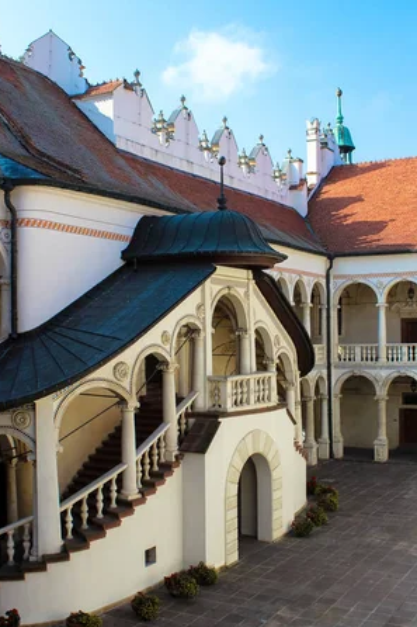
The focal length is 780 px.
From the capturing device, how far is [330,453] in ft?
99.6

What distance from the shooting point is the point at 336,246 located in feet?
101

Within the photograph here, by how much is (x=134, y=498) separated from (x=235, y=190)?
15568 millimetres

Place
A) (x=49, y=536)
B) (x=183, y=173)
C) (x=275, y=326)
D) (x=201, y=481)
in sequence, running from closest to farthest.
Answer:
1. (x=49, y=536)
2. (x=201, y=481)
3. (x=275, y=326)
4. (x=183, y=173)

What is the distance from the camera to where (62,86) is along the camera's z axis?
2324cm

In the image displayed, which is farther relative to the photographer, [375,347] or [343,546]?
[375,347]

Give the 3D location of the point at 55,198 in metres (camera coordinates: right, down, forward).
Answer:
(-3.03, -2.27, 15.75)

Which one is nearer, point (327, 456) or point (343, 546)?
point (343, 546)

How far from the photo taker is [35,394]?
12.5 m

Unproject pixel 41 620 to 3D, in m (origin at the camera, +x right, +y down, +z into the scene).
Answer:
(-2.77, 5.08, 12.90)

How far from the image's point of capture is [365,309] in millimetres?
32494

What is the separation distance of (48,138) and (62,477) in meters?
7.73

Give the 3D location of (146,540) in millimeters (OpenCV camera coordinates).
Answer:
(-1182, 4334, 14876)

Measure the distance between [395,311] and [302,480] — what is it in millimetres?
13020

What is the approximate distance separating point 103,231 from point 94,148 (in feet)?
13.5

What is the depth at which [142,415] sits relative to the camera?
1790cm

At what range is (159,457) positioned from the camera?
16.2 meters

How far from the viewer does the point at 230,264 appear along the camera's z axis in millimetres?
17293

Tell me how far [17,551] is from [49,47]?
48.5 ft

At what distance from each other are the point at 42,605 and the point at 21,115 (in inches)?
432

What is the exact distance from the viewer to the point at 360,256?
30106 mm

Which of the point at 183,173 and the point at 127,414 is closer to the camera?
the point at 127,414

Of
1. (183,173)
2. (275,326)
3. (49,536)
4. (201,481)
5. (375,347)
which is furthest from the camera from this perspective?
(375,347)
